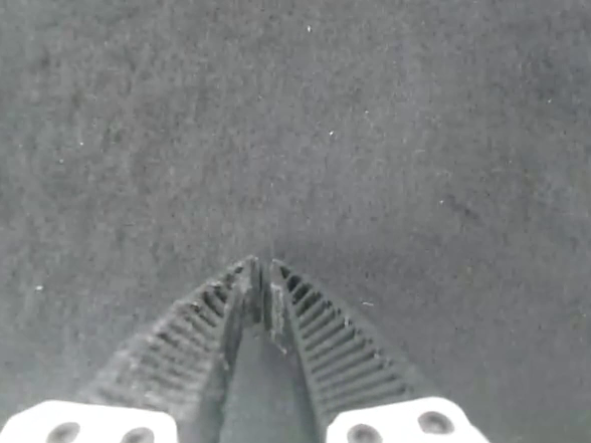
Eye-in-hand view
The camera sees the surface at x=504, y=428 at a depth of 15.8 cm.
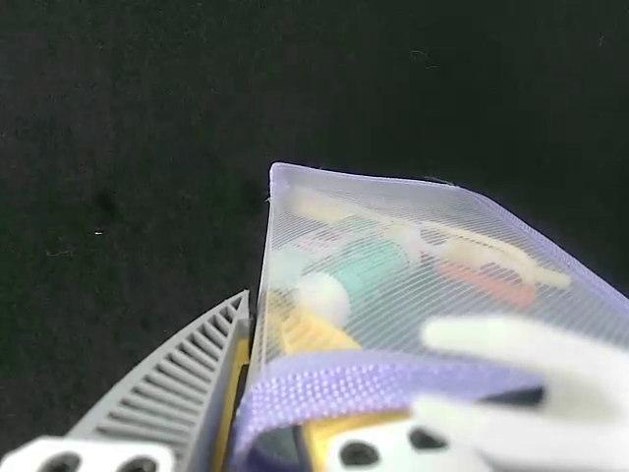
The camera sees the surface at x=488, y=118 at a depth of 32.4 cm.
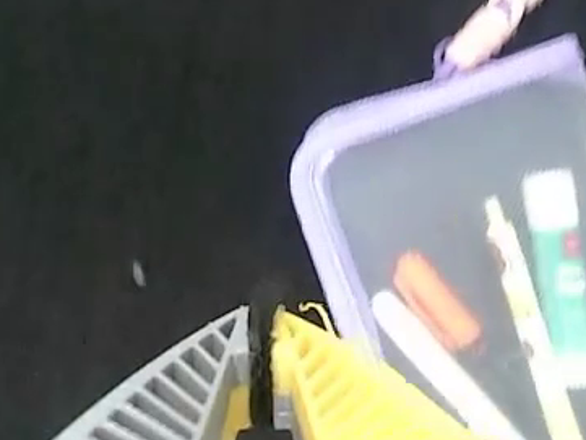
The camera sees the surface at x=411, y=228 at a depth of 32.2 cm.
